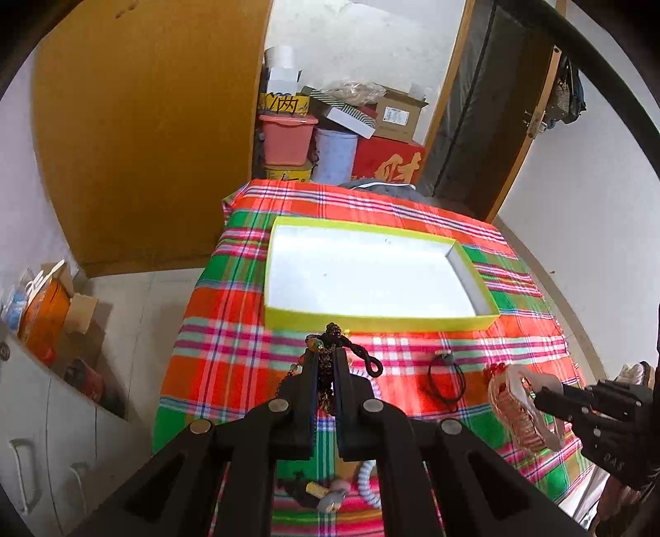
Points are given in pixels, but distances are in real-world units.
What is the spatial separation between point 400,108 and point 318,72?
1.367 feet

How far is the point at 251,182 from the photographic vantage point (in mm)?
445

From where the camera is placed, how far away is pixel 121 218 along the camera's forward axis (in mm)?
628

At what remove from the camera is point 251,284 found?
0.893 ft

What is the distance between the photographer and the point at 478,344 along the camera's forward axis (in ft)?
0.886

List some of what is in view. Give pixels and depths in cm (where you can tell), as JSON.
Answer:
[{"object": "yellow box", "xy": [379, 319], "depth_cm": 23.5}, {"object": "black hair tie", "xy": [445, 383]}, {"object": "dark beaded necklace", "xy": [331, 342]}]

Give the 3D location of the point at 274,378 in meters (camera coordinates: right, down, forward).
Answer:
(-0.046, 0.078, 0.207)

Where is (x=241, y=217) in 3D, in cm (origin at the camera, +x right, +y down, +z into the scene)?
(-12.9, -10.5, 35.4)

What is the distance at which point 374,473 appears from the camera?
0.162m

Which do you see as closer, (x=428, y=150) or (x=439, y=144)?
(x=428, y=150)

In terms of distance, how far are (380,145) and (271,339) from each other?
1136mm

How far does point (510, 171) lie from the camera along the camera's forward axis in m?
0.912

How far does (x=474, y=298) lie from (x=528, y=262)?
1.789 meters

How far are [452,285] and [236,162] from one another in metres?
0.654

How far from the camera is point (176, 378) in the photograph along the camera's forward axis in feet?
0.605

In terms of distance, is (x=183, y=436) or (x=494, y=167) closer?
(x=183, y=436)

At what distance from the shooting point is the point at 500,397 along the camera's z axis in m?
0.148

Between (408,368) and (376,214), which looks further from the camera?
(376,214)
